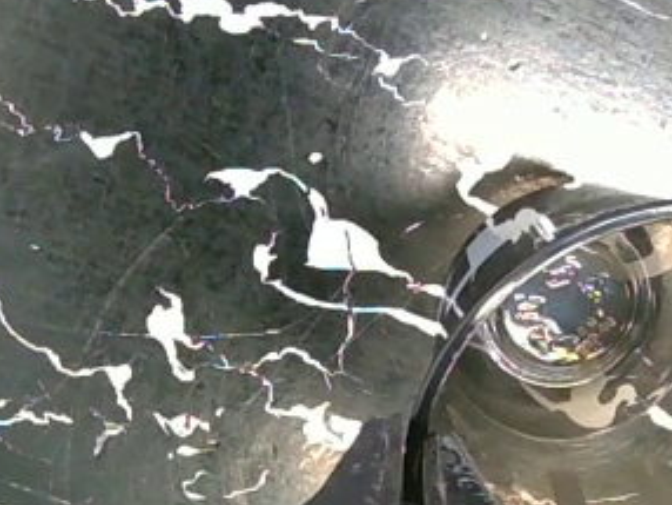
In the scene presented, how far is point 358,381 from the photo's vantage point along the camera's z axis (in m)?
0.237

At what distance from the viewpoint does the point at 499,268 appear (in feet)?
0.498

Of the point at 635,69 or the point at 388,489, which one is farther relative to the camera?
the point at 635,69

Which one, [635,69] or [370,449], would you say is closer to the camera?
[370,449]

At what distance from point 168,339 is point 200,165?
0.045 meters

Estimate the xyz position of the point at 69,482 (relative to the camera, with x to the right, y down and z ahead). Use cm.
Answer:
(-7.0, 6.1, 24.4)

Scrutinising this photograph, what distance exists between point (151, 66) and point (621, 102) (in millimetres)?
115

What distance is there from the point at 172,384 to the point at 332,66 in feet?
0.294

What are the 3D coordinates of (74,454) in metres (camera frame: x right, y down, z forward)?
(-0.068, 0.053, 0.243)

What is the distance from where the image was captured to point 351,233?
0.762 feet

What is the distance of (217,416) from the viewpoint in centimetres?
24.0

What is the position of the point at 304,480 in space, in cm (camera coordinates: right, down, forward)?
(-0.8, 6.1, 24.2)

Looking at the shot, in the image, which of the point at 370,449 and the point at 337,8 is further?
the point at 337,8

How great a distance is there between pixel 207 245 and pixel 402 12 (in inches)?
2.92

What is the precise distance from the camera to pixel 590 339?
0.777 ft

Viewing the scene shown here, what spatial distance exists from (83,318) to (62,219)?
25mm

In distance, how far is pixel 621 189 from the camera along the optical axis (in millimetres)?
228

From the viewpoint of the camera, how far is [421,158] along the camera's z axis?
229 millimetres

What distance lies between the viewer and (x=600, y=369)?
23.7 centimetres

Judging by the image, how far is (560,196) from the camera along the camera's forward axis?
228mm

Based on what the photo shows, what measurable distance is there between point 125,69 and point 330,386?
92mm
